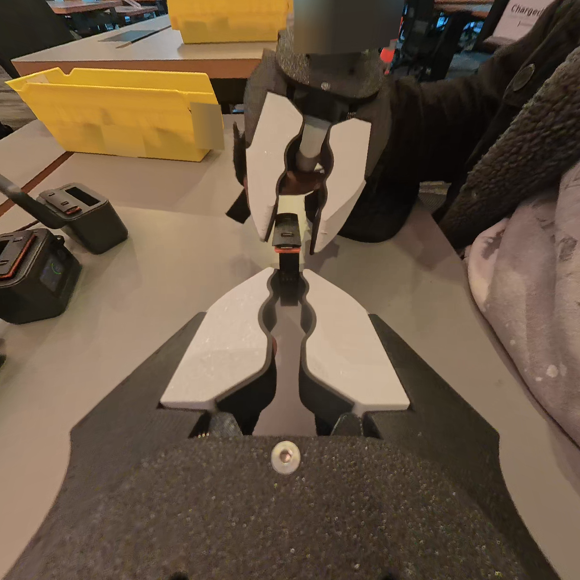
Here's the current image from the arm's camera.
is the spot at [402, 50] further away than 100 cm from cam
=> Yes.
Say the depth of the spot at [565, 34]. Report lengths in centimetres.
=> About 19.7 cm.
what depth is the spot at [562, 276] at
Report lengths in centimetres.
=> About 17.9 cm.
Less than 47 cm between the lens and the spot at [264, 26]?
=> No.
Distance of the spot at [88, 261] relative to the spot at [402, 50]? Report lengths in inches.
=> About 163.3 in.
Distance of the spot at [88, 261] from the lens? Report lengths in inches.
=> About 10.8 in.
